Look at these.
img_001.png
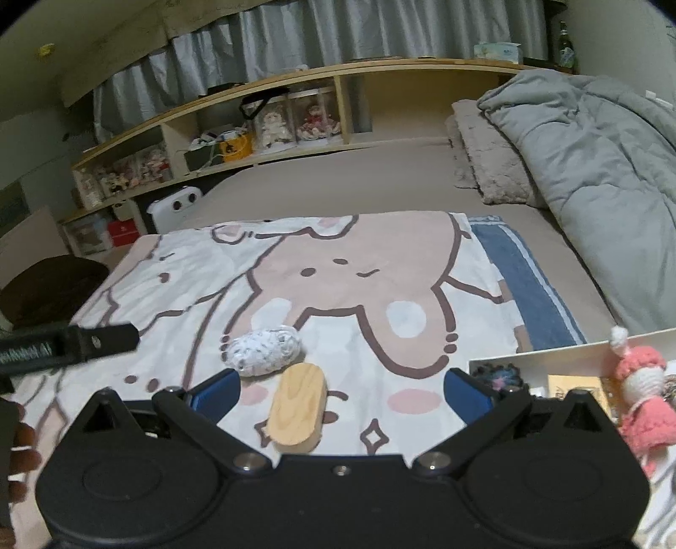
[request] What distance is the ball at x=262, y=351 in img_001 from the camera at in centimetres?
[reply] 30.2
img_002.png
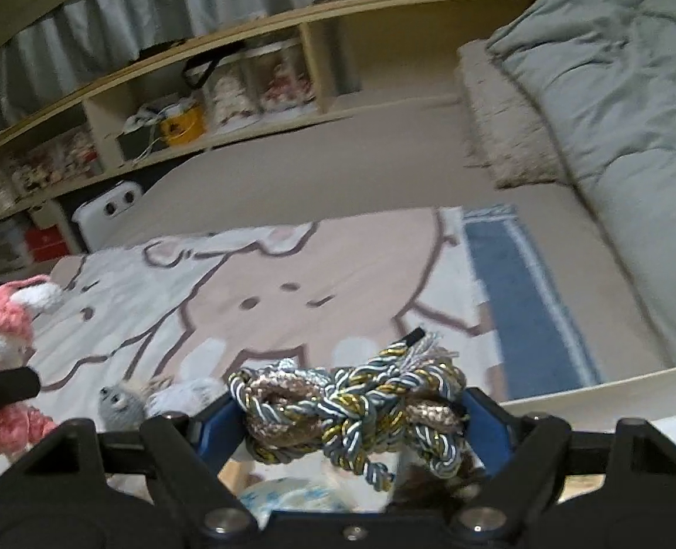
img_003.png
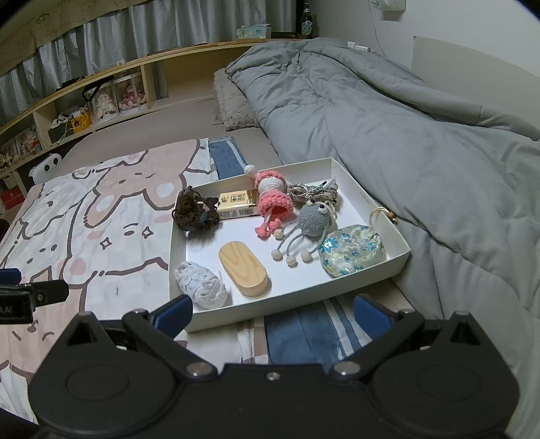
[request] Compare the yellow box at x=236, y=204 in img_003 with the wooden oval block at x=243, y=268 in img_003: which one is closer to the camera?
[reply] wooden oval block
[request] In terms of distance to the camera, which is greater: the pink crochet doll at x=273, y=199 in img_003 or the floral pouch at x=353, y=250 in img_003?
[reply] pink crochet doll
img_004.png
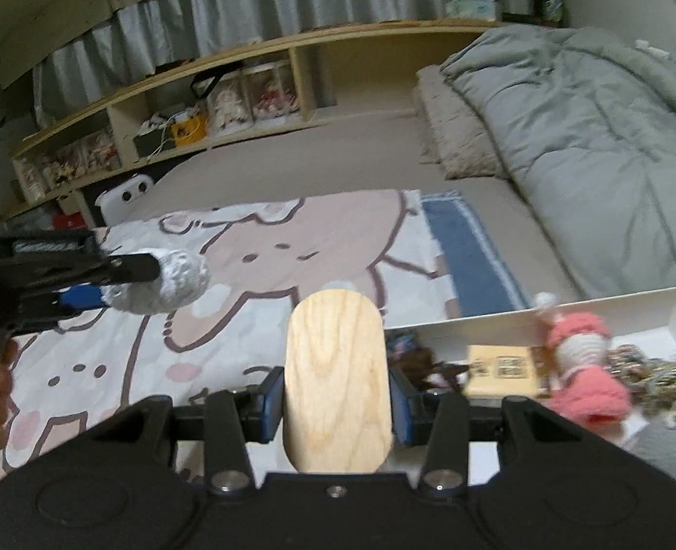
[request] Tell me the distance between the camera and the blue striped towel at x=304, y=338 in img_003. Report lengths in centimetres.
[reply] 27.9
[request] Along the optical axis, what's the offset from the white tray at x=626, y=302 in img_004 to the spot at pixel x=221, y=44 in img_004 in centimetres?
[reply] 89.7
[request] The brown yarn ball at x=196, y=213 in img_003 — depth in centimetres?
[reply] 38.6
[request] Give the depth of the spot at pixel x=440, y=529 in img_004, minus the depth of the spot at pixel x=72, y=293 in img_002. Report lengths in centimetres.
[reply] -57.4
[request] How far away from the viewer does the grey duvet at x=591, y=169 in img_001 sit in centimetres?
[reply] 40.1
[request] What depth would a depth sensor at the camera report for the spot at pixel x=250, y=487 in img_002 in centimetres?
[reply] 30.9
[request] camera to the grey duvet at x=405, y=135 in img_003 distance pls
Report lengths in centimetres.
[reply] 40.4
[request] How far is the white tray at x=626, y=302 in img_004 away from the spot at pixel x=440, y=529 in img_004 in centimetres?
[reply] 32.5
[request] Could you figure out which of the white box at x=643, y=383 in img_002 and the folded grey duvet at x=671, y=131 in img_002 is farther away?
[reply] folded grey duvet
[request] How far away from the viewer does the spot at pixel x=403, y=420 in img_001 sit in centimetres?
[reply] 25.6
